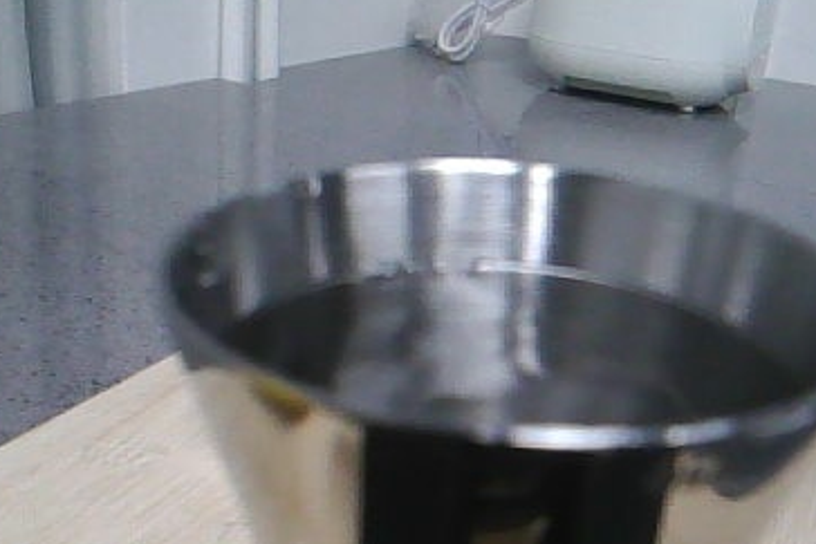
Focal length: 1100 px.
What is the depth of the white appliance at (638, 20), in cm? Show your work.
Real span ≈ 20.9 cm
Edge pixels: (534, 20), (772, 20)
Span in pixels = 772 - 534 = 238 px
Depth = focal length * real span / span in pixels = 1100 * 20.9 / 238 = 96.6 cm
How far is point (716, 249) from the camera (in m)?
0.10
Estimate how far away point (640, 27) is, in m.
0.95
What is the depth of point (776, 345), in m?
0.10
